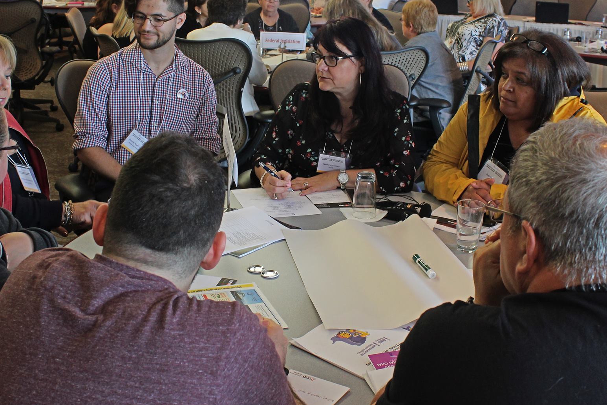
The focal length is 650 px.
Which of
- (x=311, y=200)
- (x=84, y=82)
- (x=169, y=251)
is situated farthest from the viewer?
(x=84, y=82)

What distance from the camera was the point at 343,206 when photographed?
2347 millimetres

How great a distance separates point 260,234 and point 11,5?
4874 mm

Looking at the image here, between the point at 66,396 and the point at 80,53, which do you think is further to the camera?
the point at 80,53

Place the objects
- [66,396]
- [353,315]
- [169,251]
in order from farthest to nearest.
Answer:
1. [353,315]
2. [169,251]
3. [66,396]

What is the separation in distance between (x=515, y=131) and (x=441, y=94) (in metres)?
2.22

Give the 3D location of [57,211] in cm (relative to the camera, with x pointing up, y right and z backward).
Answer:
(-3, -86, -226)

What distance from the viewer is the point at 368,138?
2636mm

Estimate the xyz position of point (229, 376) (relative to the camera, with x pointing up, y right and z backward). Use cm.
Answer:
(-25, -11, -95)

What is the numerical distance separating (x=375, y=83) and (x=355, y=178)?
43cm

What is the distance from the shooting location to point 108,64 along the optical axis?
9.51 feet

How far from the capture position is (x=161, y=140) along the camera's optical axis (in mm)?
1159

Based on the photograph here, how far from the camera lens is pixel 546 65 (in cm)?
234

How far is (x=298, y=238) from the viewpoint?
2.01 m

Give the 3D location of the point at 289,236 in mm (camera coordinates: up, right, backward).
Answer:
(-106, -42, -2014)

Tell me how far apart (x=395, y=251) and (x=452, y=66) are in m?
3.13

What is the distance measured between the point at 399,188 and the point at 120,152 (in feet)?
4.24

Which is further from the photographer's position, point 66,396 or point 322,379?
point 322,379

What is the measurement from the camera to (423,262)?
1.85 meters

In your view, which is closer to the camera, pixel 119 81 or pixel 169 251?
pixel 169 251

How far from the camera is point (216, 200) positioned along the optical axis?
1144 millimetres

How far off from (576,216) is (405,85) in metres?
2.31

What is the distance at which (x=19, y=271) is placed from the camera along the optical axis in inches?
41.5
